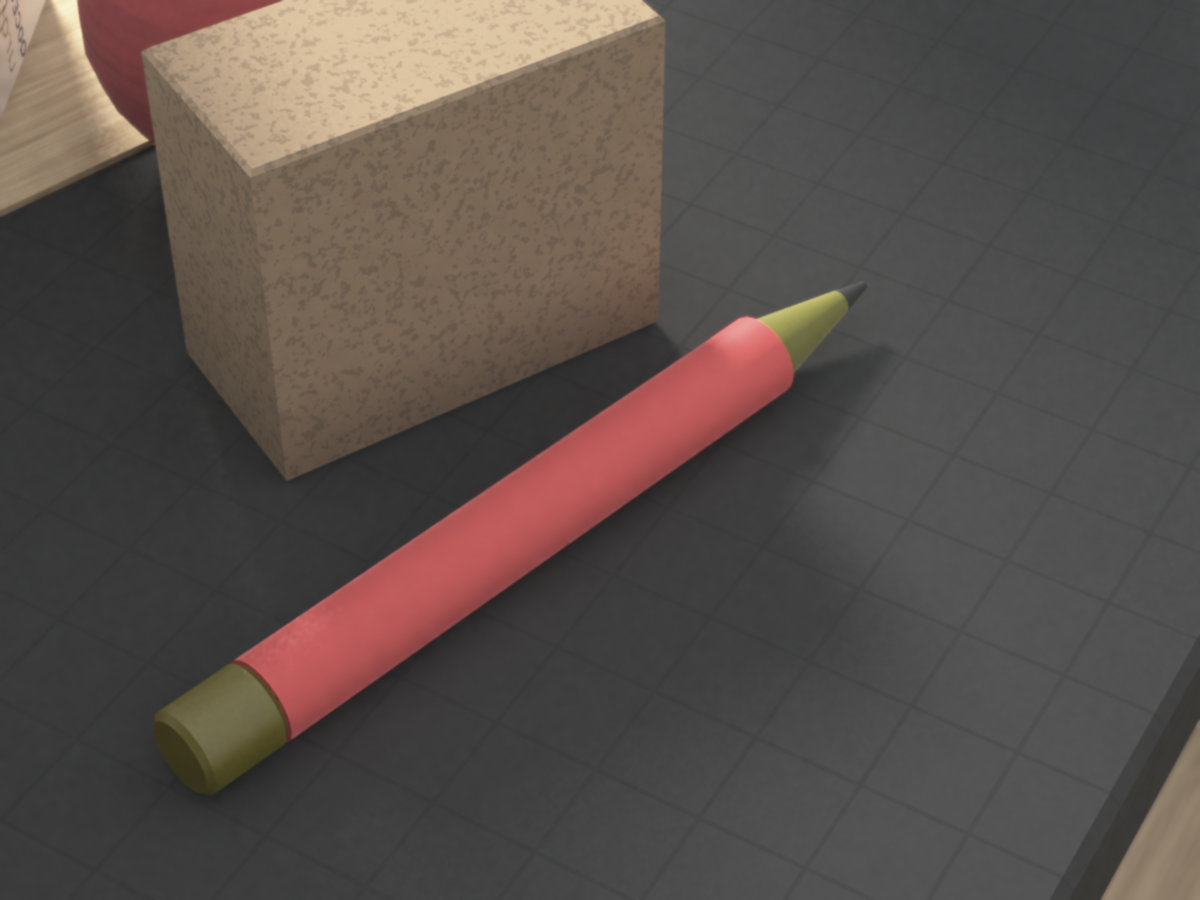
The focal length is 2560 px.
Tell me how far into the scene the marker near (484, 546) sits, measured from the camera. No need to be exact.
382 millimeters
Estimate the camera's range to point (517, 479). No need to be exact.
390 millimeters
Estimate how far from the lens the box near (405, 203) is. No need to be exact.
385 millimeters
